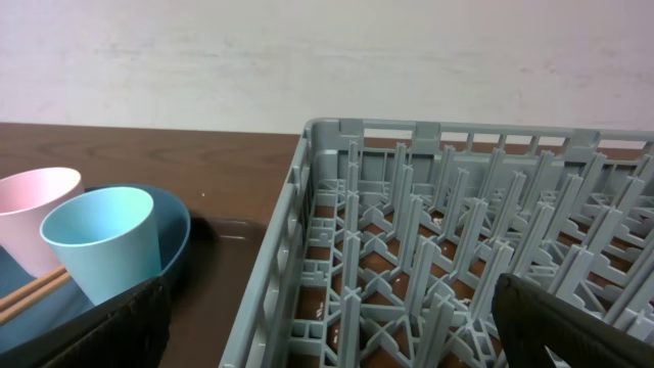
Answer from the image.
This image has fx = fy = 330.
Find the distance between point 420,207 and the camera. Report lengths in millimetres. 276 millimetres
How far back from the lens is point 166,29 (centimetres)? 54.2 centimetres
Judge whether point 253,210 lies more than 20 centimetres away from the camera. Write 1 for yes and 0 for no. 1
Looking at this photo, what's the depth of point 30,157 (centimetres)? 52.4 centimetres
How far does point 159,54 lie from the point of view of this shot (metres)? 0.564 metres
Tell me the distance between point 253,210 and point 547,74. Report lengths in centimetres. 50.2 centimetres
